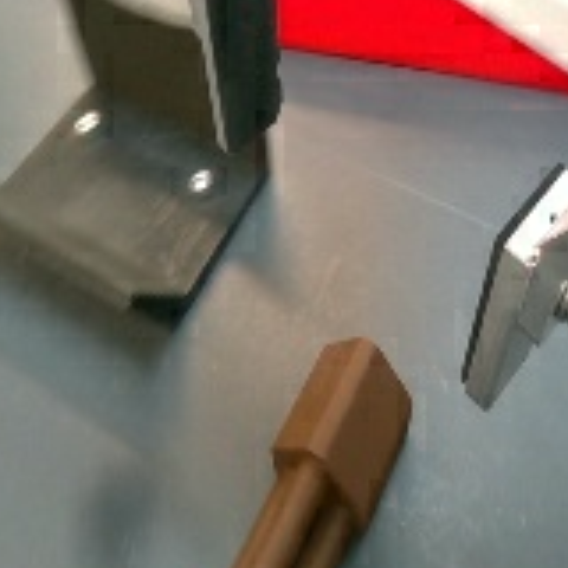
- Along the optical axis, what's the offset from point (378, 413) to point (307, 314)?
- Roughly 6.0 centimetres farther from the camera.
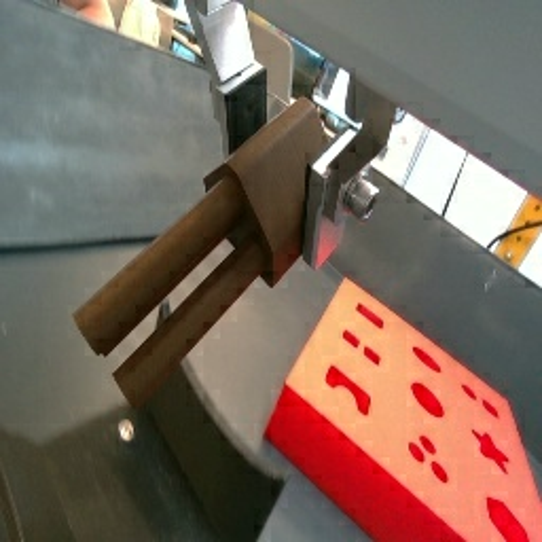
- Along the optical axis, what's the offset from point (183, 324) to point (473, 282)?
- Roughly 38.2 centimetres farther from the camera.
